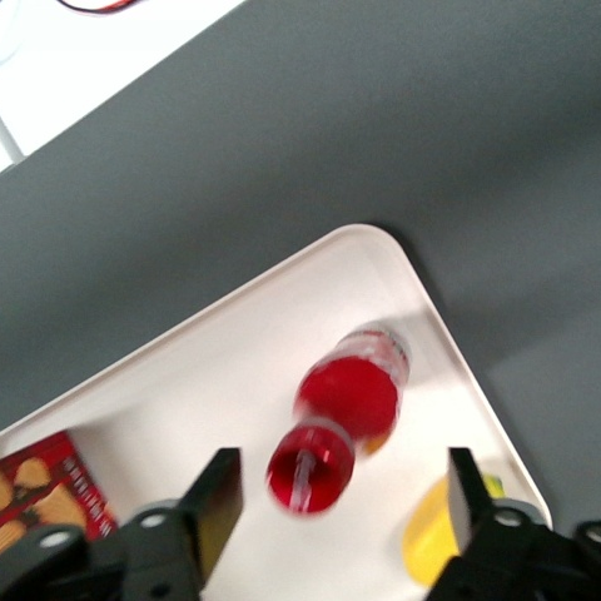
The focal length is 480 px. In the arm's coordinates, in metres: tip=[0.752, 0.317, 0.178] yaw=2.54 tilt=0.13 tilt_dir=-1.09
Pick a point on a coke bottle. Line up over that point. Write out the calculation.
Coke bottle: pixel (344, 401)
Going straight down, the gripper lands at: (347, 445)
Error right in the image: about -0.006 m
Error up in the image: about 0.008 m
Image right, in the arm's axes = (cos(yaw), sin(yaw)) = (cos(2.54), sin(2.54)) = (-0.824, 0.566)
Image up, in the arm's axes = (-sin(yaw), cos(yaw)) = (-0.566, -0.824)
Move = error right * image right + error up * image up = -0.006 * (-0.824, 0.566) + 0.008 * (-0.566, -0.824) = (0.000, -0.010) m
New position = tip + move = (0.752, 0.317) + (0.000, -0.010) = (0.752, 0.307) m
Distance to move = sqrt(0.000^2 + (-0.010)^2) = 0.010 m
Already lined up (within 0.02 m)? 0.010 < 0.02, so yes
